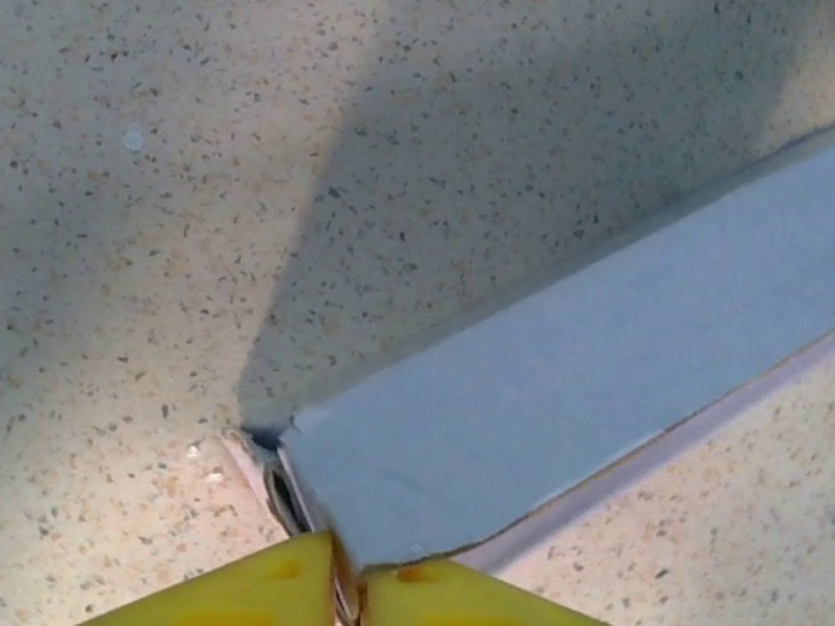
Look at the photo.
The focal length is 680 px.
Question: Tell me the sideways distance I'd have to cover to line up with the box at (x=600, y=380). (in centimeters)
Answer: Right by 4.0 centimeters.

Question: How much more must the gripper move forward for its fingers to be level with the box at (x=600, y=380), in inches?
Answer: 1.0 inches.

